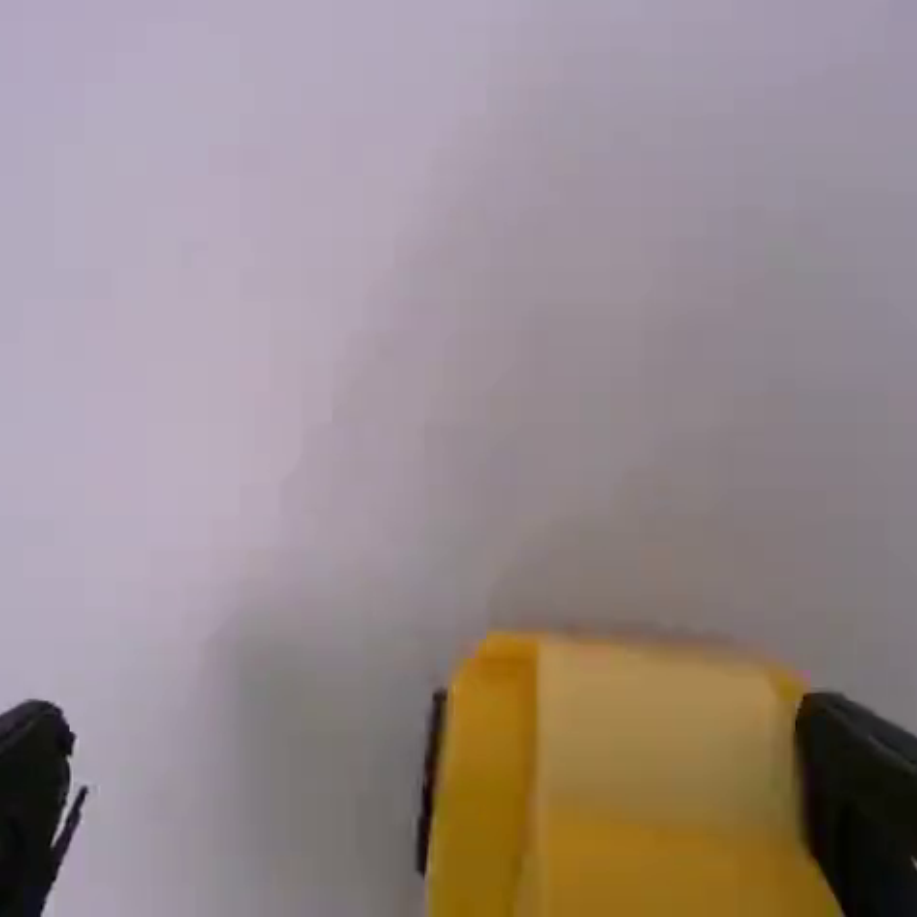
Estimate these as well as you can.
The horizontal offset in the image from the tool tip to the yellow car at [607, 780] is 2 cm right.
